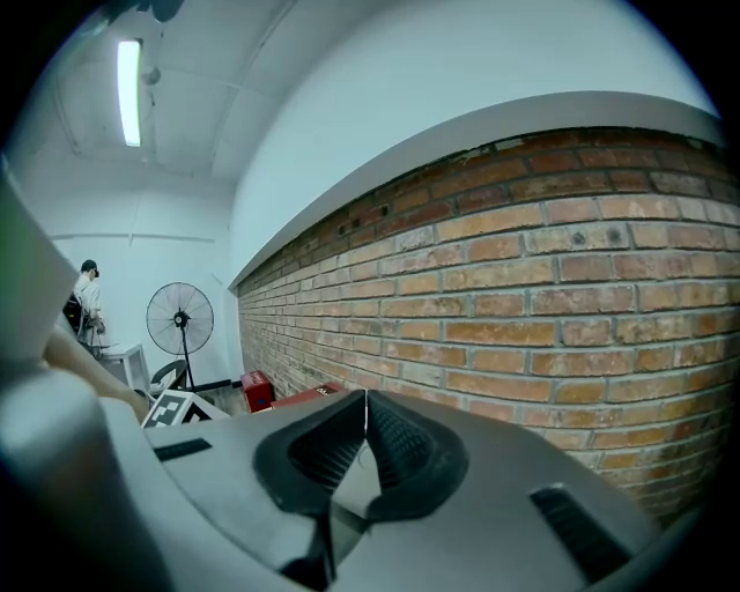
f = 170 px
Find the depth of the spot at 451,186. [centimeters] 35.5 centimeters
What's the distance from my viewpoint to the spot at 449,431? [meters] 0.058 meters
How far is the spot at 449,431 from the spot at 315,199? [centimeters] 58.0 centimeters
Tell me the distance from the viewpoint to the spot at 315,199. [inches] 18.7 inches
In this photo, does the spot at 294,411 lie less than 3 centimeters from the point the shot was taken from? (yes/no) no
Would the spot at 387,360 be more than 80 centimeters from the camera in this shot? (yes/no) no
